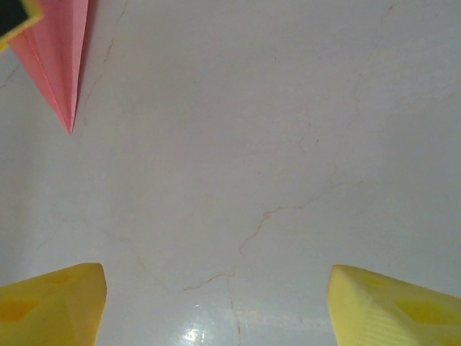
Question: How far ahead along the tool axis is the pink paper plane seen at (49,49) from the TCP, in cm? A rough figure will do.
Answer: 20 cm.

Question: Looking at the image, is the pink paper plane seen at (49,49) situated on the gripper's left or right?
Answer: Left.

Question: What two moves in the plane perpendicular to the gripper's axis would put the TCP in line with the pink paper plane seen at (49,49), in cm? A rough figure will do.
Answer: Left by 14 cm, then up by 4 cm.

